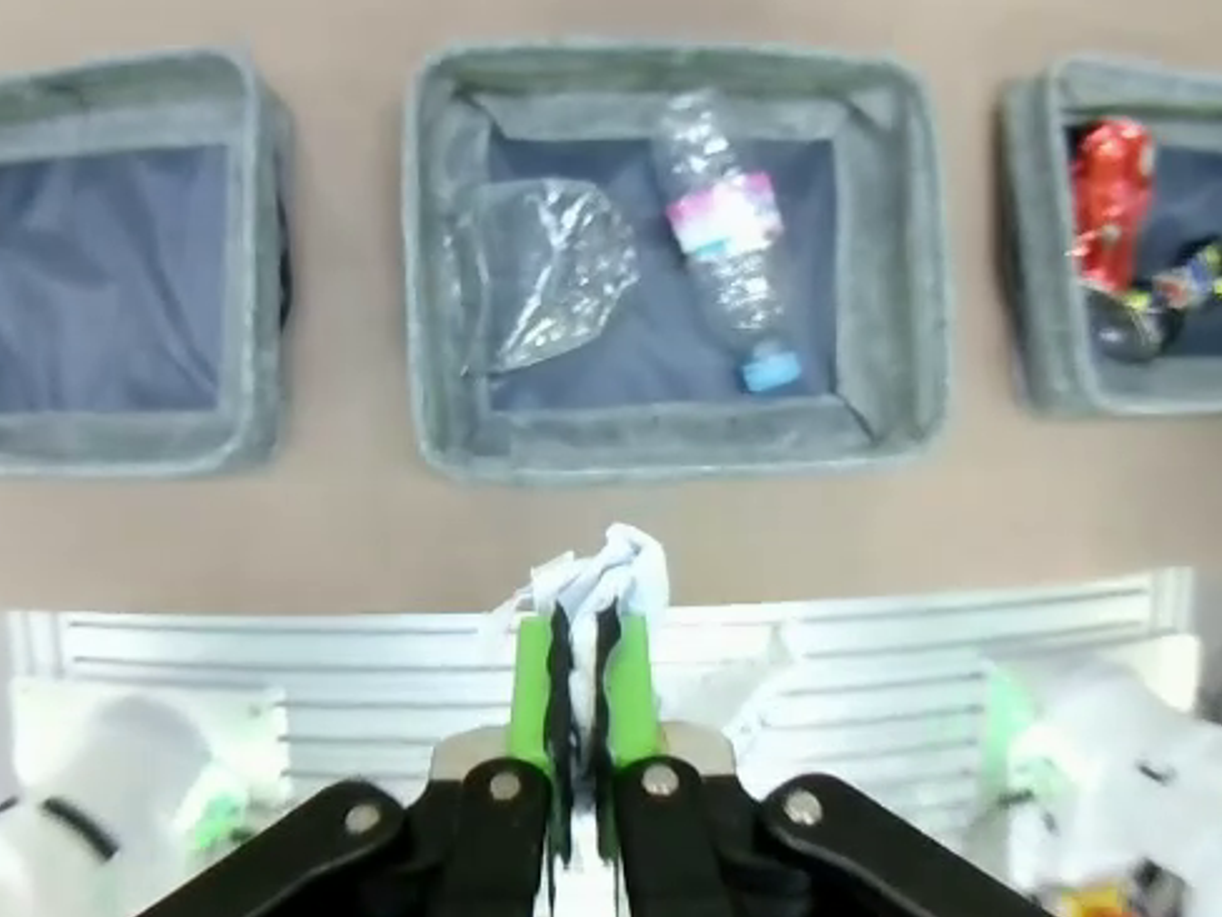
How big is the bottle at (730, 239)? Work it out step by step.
Real span: about 16.8 cm
Edges: (691, 94), (771, 389)
Apparent span = sqrt((771 - 691)^2 + (389 - 94)^2) = 306 px
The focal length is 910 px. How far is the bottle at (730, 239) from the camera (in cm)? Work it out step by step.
Distance = focal length * real span / apparent span = 910 * 16.8 / 306 = 50.0 cm
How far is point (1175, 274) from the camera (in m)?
0.48
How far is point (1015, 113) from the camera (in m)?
0.49
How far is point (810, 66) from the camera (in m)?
0.45
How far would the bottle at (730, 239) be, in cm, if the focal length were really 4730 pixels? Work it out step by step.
Distance = focal length * real span / apparent span = 4730 * 16.8 / 306 = 259.7 cm
